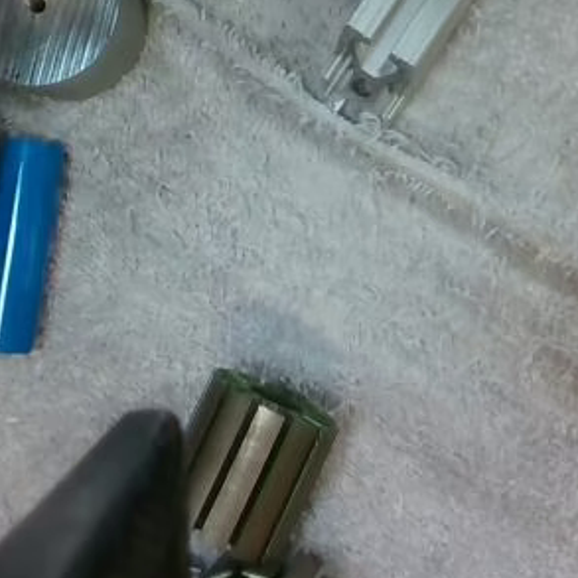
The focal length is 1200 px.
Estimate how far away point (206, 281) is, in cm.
36.3
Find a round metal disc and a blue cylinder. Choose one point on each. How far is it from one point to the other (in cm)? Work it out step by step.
Round metal disc: pixel (72, 26), depth ≈ 34.7 cm
Blue cylinder: pixel (18, 247), depth ≈ 35.4 cm
Gap in the image plane ≈ 6.7 cm
Depth gap = 35.4 - 34.7 = 0.7 cm
Distance = √(gap in the image plane² + depth gap²) = √(6.7² + 0.7²) = 6.7 cm
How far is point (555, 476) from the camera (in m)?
0.346
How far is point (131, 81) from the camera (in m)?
0.373
